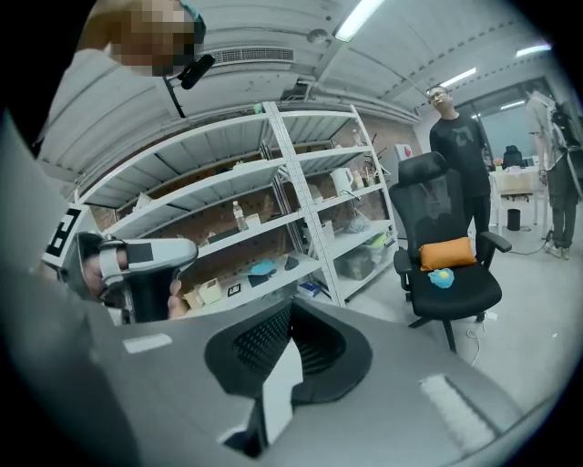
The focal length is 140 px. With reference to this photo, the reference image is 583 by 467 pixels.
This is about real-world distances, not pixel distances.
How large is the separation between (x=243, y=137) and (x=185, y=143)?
1.646 feet

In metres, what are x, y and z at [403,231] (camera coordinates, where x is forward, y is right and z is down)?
(1.825, 1.725, 0.017)

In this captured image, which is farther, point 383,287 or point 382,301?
point 383,287

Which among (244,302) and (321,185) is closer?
(244,302)

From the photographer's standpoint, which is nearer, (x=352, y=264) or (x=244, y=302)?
(x=244, y=302)

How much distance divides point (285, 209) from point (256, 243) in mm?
499

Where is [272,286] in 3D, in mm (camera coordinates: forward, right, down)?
(921, -145, 400)

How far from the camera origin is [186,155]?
36.38 inches

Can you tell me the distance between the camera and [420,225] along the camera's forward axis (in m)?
0.69

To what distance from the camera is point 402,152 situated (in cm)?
149.0

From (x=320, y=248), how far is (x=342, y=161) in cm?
115.1

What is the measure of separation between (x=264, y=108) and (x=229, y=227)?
3.853ft

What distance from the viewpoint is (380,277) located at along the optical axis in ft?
4.34

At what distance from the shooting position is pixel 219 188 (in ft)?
3.21

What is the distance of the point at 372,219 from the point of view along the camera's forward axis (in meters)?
2.00

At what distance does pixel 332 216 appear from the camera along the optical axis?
179.3 cm

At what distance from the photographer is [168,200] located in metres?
0.69

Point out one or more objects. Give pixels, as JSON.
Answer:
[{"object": "office chair", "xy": [469, 290]}]
